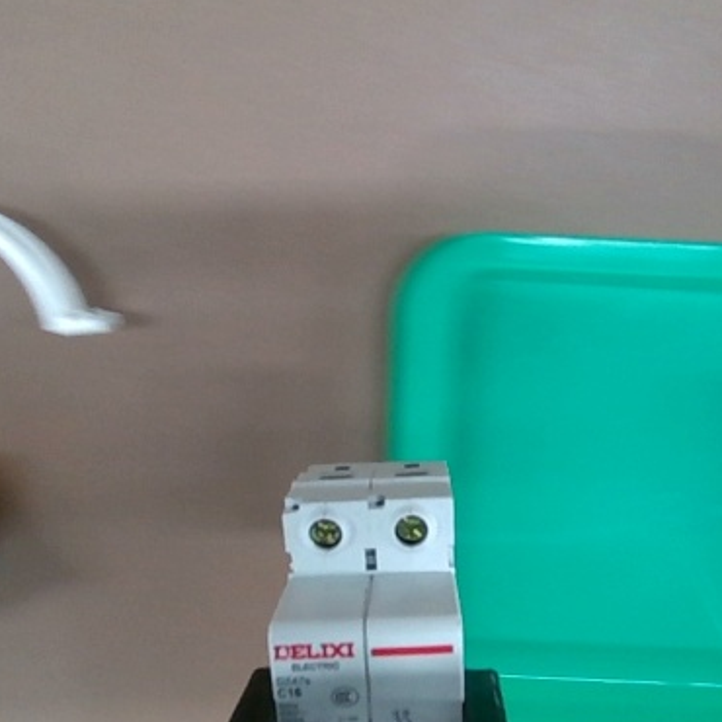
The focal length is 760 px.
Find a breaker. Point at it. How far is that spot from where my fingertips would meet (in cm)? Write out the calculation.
Where the fingertips would meet: at (374, 707), depth ≈ 16.4 cm
Breaker: at (365, 635), depth ≈ 13.9 cm
Forward = object depth - fingertip depth = 13.9 - 16.4 = -2.5 cm
Right of the fingertips ≈ 0.0 cm
Down from the fingertips ≈ -2.2 cm
Total distance = √(forward² + right² + down²) = √((-2.5)² + 0.0² + (-2.2)²) = 3.3 cm
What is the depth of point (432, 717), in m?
0.140
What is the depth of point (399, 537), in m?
0.159
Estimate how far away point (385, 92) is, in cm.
31.1
